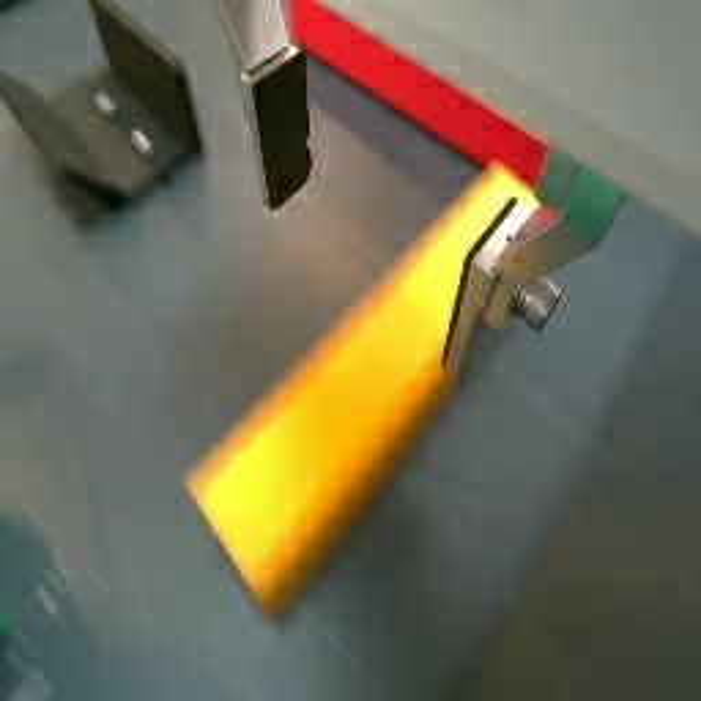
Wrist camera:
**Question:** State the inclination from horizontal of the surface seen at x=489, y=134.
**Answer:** 89 deg

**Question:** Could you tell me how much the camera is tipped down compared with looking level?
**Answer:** 55 deg

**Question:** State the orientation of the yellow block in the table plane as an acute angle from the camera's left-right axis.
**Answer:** 45 deg

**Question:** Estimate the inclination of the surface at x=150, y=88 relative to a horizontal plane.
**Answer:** 88 deg

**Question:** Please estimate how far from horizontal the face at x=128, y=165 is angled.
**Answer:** 0 deg

